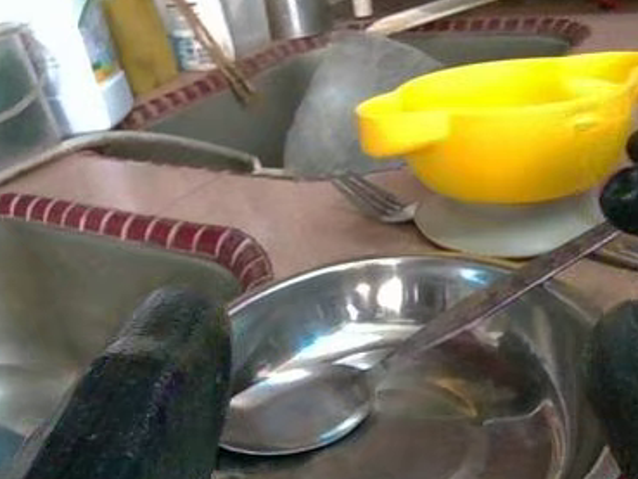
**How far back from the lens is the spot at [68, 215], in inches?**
About 18.2 in.

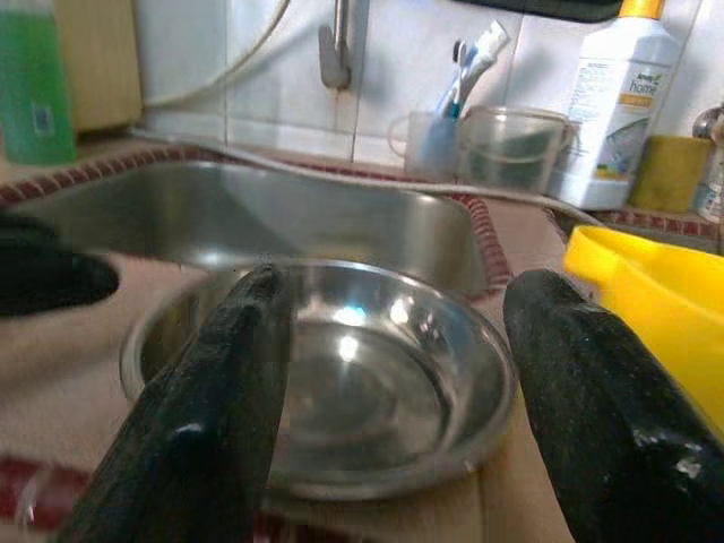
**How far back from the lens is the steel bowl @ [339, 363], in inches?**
About 8.4 in.

